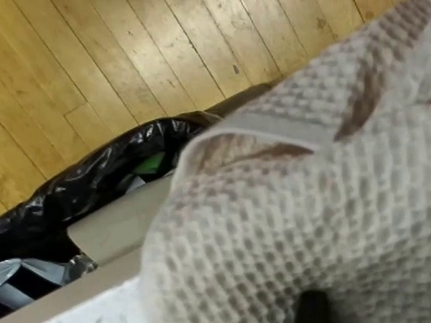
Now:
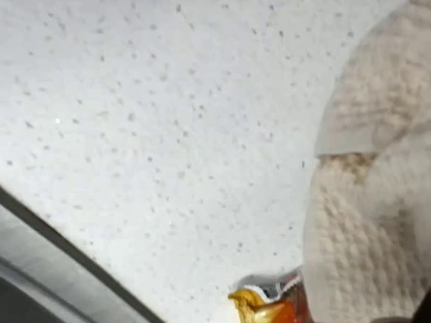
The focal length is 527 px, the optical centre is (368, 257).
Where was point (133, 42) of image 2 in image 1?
out of view
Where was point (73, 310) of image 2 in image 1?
out of view
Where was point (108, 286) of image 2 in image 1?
out of view
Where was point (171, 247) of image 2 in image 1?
out of view
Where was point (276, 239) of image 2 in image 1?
out of view
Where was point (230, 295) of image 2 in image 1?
out of view
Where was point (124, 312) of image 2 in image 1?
out of view
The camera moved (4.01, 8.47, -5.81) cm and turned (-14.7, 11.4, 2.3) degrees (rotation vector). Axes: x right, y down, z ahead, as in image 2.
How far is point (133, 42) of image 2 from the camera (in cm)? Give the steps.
Same point in image 1: out of view, so can't triangulate
Depth by eye ≈ 22.1 cm
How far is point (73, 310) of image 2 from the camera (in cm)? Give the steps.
Same point in image 1: out of view, so can't triangulate
Depth by eye ≈ 30.7 cm
